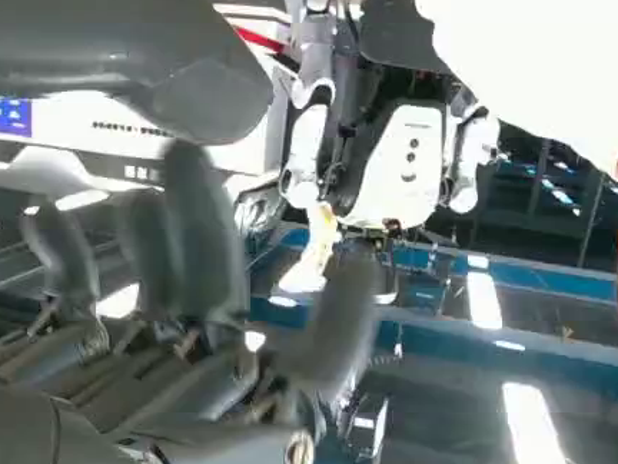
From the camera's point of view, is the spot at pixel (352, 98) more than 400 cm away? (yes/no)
no

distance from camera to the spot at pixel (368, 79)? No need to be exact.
184 cm

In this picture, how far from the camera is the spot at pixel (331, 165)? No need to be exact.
189 cm

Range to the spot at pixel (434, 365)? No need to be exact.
365 cm

